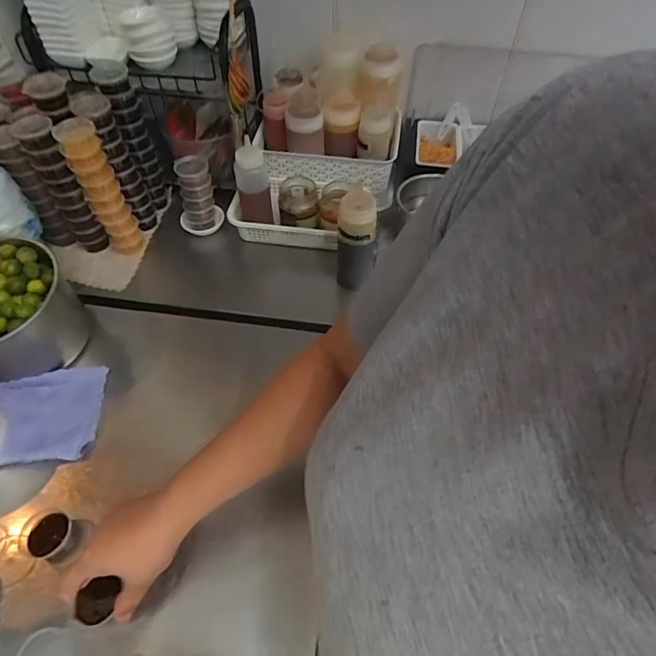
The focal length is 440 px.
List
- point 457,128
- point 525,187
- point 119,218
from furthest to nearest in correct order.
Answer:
point 457,128
point 119,218
point 525,187

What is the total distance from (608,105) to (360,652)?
262 millimetres

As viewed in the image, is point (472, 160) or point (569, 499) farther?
point (472, 160)

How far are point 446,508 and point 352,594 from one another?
0.067 metres

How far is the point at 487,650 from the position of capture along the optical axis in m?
0.168

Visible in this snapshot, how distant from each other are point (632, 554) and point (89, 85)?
2.736ft

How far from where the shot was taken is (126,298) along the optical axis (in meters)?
0.690

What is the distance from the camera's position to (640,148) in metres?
0.176

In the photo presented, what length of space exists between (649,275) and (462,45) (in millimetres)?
750

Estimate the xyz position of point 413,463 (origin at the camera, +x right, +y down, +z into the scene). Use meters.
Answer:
(0.041, 0.066, 0.214)

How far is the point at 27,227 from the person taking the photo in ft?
2.057

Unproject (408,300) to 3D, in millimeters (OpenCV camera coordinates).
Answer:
(45, -15, 248)

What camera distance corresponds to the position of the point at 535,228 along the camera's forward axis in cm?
19.8

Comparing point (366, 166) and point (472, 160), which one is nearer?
point (472, 160)

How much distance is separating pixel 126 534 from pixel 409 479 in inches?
12.10

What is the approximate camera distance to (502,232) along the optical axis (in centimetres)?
20.8

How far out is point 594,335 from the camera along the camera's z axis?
0.167m

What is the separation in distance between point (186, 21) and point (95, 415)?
639 millimetres

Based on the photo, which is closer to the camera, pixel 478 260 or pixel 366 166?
pixel 478 260

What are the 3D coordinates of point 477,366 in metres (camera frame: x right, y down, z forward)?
(0.068, 0.018, 0.203)

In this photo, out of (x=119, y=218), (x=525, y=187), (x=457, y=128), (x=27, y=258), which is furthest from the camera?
(x=457, y=128)

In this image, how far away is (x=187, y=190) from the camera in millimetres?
691

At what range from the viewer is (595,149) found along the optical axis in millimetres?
182
